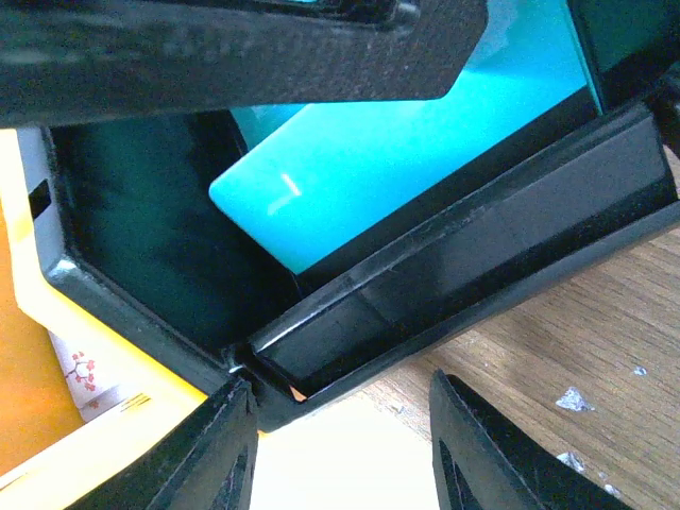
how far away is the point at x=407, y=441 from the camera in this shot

about 12.1 cm

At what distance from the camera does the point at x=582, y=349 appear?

about 10.5 cm

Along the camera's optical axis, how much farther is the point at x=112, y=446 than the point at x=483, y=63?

about 2.5 cm

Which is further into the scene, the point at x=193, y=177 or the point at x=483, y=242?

the point at x=193, y=177

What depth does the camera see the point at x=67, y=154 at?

about 8.4 cm

